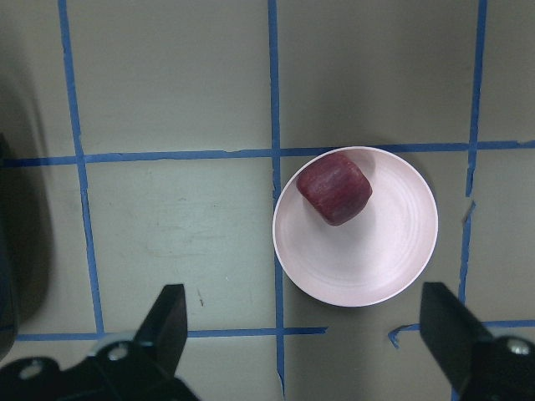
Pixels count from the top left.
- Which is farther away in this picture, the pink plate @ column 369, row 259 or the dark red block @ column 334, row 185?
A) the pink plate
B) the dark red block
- A
